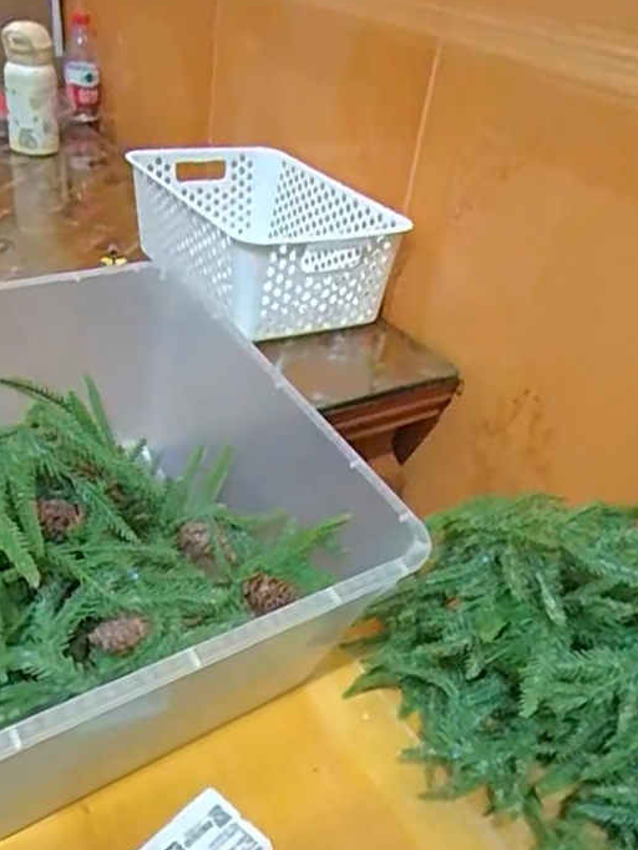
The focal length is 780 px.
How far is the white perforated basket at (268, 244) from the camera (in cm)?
88.5
